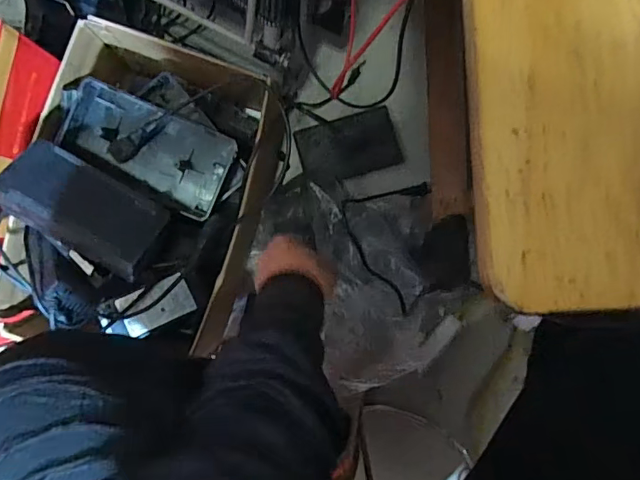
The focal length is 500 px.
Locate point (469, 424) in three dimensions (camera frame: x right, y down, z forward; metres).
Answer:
(0.231, 0.284, 0.767)

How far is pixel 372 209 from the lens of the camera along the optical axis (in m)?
0.717

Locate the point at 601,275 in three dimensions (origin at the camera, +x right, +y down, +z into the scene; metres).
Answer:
(0.141, 0.018, 0.249)

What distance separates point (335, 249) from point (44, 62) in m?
0.418

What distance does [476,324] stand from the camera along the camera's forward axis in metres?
0.757

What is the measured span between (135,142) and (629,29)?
20.01 inches

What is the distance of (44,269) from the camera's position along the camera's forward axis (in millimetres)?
570

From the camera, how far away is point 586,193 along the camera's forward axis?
25.0 cm

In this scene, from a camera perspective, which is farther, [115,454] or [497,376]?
[497,376]

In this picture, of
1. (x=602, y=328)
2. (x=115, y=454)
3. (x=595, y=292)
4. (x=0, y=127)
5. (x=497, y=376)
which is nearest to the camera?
(x=595, y=292)

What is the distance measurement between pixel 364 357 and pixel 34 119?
1.638 ft

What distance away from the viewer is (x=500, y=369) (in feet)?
2.552

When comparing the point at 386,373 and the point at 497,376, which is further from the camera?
the point at 497,376

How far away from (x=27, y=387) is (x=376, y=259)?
42.2cm

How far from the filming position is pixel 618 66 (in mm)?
249

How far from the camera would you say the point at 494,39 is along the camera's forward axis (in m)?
0.250

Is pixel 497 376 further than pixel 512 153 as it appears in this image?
Yes

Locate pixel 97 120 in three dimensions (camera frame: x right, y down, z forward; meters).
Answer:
(-0.270, -0.145, 0.603)

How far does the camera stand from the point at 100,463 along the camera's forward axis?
311mm

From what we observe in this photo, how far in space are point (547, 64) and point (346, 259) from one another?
0.410 meters

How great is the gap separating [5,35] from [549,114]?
1.808 ft

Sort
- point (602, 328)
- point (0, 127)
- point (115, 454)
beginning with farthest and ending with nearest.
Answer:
point (0, 127)
point (602, 328)
point (115, 454)

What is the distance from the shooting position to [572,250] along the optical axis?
0.250m
